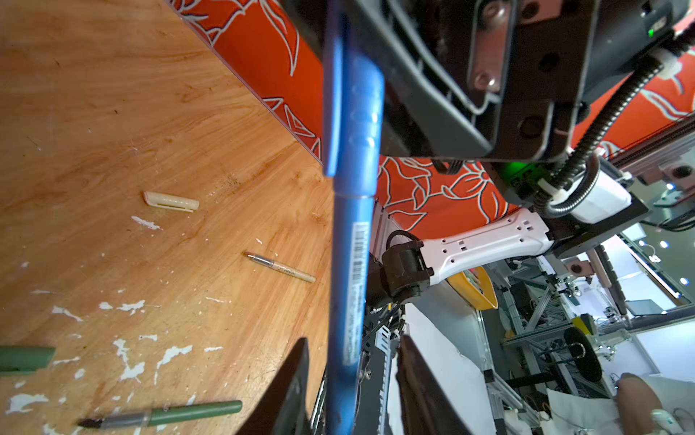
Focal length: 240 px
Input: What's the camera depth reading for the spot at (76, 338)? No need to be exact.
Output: The spot at (76, 338) sits about 0.21 meters away.
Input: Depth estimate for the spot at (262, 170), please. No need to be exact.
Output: That's 0.47 meters.
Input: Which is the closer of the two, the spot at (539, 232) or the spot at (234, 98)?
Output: The spot at (539, 232) is in front.
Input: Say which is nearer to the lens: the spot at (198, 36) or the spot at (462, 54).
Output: Pretty sure it's the spot at (462, 54).
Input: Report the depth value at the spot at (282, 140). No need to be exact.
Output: Roughly 0.56 meters from the viewpoint.
